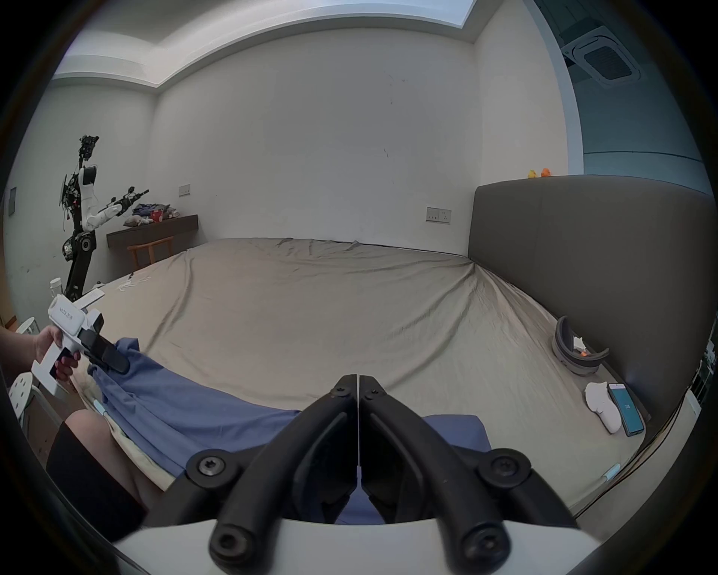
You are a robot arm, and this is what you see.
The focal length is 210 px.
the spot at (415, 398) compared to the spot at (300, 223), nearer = The spot at (415, 398)
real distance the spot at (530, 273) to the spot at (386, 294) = 60.7 cm
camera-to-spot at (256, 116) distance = 114.9 cm
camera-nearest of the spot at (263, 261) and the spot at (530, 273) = The spot at (530, 273)
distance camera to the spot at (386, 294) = 66.0 cm
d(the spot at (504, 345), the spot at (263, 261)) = 98.5 cm
